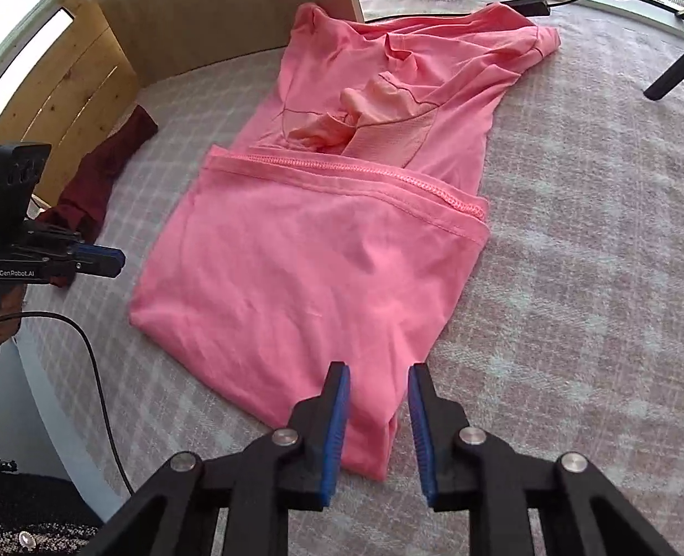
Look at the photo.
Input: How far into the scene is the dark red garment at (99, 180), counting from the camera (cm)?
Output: Its depth is about 39.3 cm.
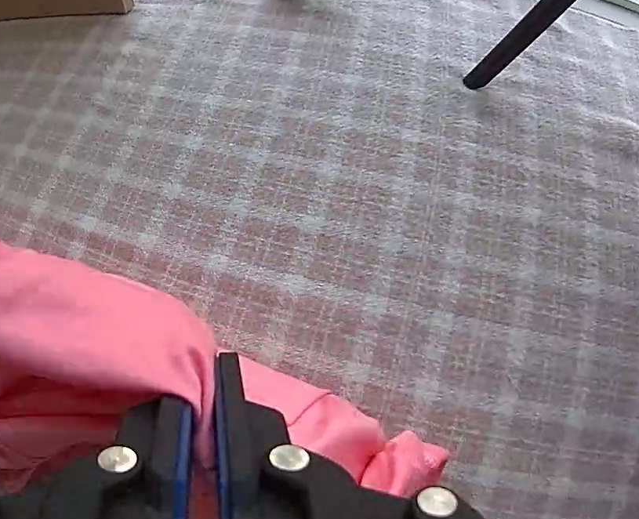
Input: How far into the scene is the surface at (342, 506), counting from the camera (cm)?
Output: Its depth is about 6.9 cm.
